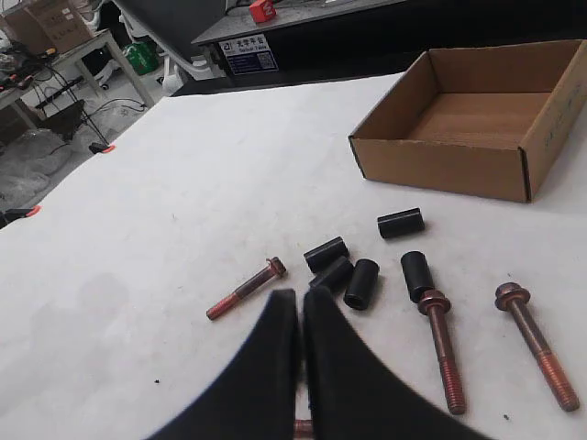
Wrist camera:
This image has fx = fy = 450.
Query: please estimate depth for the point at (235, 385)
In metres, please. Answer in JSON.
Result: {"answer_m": 0.079}
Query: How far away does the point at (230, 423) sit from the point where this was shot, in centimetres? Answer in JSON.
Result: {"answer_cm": 6.5}
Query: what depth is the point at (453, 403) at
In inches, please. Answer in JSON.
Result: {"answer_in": 8.6}
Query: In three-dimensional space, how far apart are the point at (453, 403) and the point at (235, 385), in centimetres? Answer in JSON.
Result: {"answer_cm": 17.7}
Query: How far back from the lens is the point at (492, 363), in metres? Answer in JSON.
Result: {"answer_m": 0.234}
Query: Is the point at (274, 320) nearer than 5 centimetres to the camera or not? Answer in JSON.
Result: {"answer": false}
